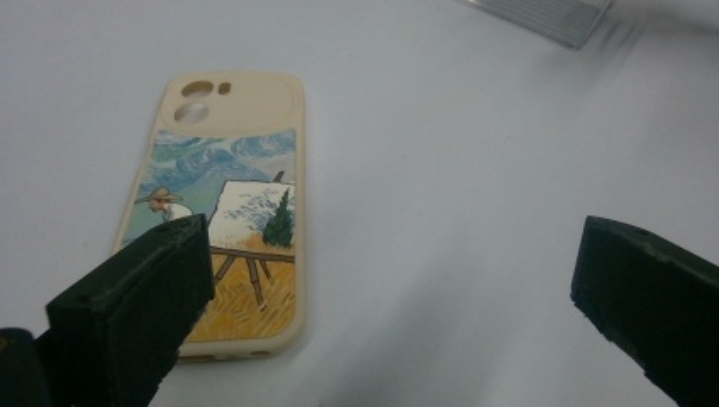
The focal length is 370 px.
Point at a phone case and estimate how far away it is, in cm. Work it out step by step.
Pixel: (221, 172)
Opposite edges: (124, 216), (302, 216)
Span in the image = 302 - 124 = 178 px
Physical span ≈ 8.3 cm
Distance from the camera = focal length × physical span / span in the image = 370 × 8.3 / 178 = 17.3 cm
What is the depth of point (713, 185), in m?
0.232
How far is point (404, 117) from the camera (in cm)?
24.0
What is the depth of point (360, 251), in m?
0.181
